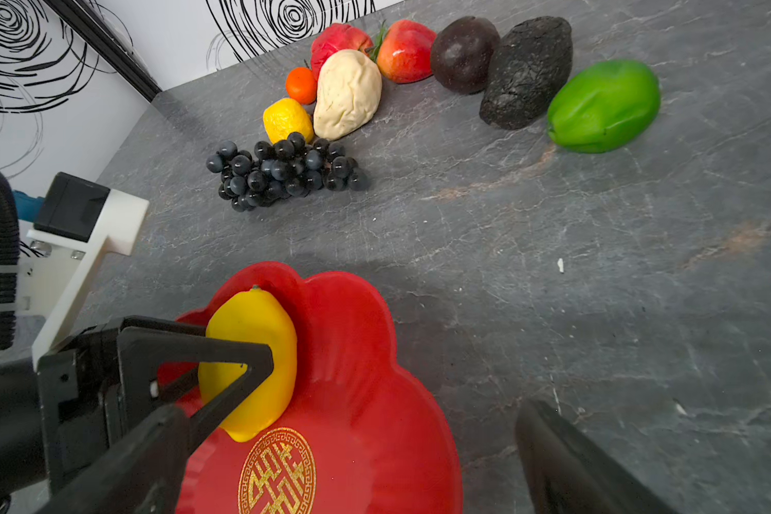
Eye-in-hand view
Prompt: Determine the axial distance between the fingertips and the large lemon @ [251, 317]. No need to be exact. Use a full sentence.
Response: Projected onto the approach axis, the distance from the fingertips to the large lemon @ [251, 317] comes to 11 cm.

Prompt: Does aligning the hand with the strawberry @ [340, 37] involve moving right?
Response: no

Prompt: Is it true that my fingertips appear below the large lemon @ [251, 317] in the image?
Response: Yes.

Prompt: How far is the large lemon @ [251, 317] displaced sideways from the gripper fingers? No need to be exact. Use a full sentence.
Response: Lining my fingers up with the large lemon @ [251, 317] takes a sideways move of 7 cm left.

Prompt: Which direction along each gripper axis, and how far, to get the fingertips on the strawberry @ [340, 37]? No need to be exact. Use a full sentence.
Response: In the end effector's own frame, reaching the strawberry @ [340, 37] takes a move of 2 cm left, 9 cm up and 36 cm forward.

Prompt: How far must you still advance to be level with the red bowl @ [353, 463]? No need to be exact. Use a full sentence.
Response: The approach-axis offset between the TCP and the red bowl @ [353, 463] is 6 cm.

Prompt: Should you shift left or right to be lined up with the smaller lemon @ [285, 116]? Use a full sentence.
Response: Compared with the jaws, the smaller lemon @ [285, 116] is off to the left.

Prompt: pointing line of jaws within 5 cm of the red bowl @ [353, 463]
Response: no

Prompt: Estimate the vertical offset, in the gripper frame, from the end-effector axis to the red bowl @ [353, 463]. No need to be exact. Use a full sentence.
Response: In the tool frame, the vertical correction needed to align with the red bowl @ [353, 463] is 13 cm down.

